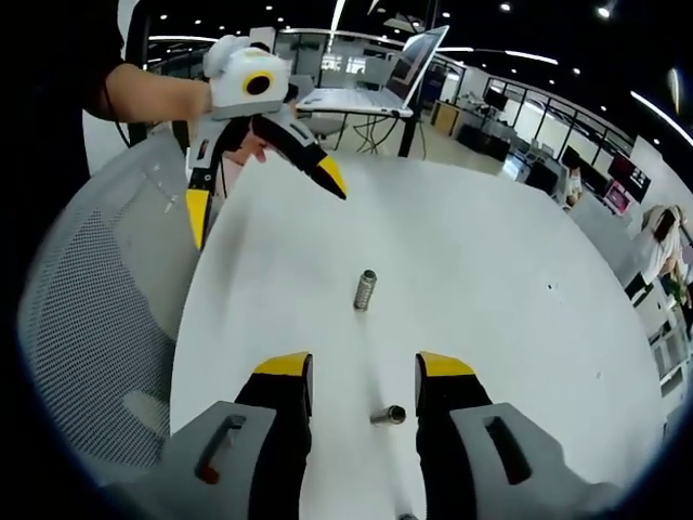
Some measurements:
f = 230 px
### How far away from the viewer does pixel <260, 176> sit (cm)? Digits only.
43

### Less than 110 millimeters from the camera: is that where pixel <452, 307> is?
no

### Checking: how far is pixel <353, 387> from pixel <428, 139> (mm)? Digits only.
4423

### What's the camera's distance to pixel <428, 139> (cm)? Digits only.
372

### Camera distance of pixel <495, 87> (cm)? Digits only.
359

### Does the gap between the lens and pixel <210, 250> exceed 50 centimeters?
no

